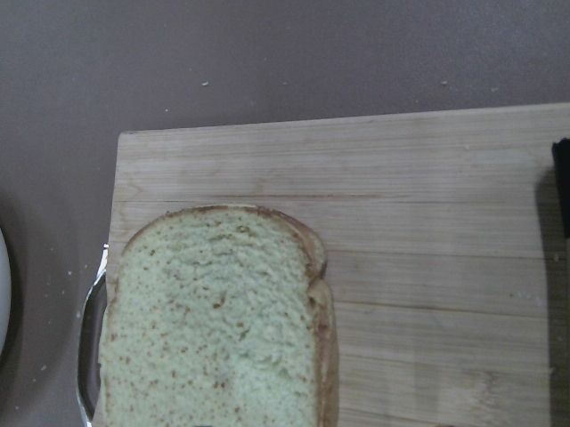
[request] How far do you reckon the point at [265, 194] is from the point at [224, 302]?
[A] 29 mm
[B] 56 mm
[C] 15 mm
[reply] B
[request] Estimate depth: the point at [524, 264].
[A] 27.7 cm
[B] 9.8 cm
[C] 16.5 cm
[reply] C
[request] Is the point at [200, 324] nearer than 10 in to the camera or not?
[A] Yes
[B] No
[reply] A
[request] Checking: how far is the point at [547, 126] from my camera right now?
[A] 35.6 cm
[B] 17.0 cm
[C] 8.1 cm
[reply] B
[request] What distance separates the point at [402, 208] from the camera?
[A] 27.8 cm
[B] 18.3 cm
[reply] B
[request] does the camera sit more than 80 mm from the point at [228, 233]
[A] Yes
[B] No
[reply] A
